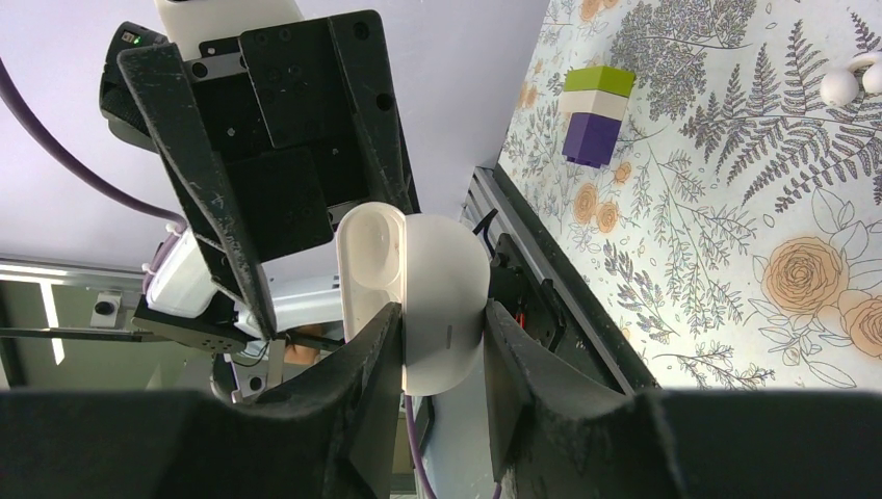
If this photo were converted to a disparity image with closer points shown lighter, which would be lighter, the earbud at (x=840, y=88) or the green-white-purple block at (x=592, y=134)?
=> The earbud.
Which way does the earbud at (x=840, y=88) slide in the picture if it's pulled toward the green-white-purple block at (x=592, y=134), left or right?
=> Left.
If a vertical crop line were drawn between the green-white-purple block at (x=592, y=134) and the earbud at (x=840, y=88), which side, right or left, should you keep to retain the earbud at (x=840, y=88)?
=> Right.
